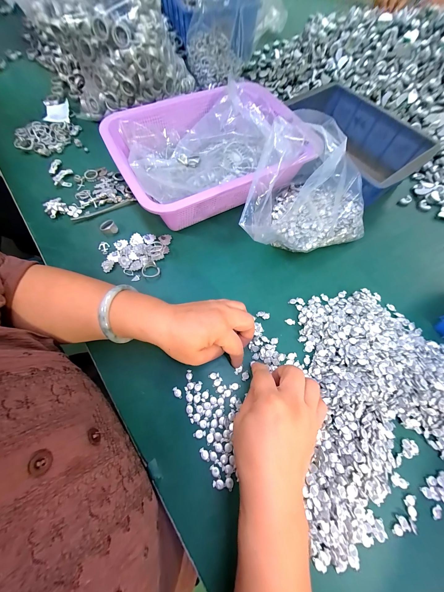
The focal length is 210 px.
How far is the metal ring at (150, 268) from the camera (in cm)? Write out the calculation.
Endpoints: (141, 270), (160, 270)
Actual span ≈ 2.9 cm
Apparent span = 160 − 141 = 19 px
Distance = focal length × actual span ÷ apparent span = 210 × 2.9 ÷ 19 = 32.1 cm
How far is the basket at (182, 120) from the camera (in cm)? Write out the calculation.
Endpoints: (125, 181), (292, 111)
Actual span ≈ 30.6 cm
Apparent span = √((292 − 125)² + (181 − 111)²) = 181 px
Distance = focal length × actual span ÷ apparent span = 210 × 30.6 ÷ 181 = 35.5 cm
